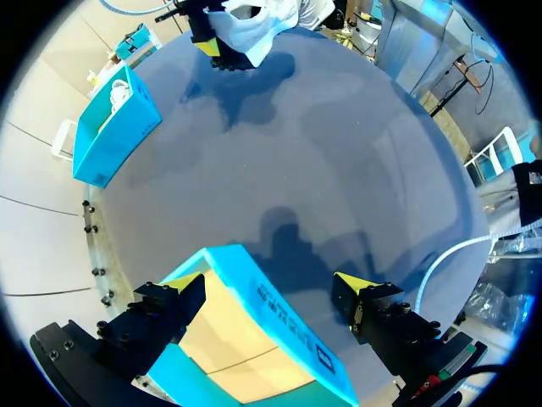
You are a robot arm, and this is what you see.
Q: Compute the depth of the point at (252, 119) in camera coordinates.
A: 0.366 m
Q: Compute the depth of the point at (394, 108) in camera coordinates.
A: 0.337 m
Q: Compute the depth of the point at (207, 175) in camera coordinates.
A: 0.356 m
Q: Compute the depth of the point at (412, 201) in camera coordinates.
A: 0.302 m
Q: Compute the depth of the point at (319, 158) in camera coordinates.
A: 0.337 m
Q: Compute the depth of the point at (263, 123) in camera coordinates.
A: 0.362 m
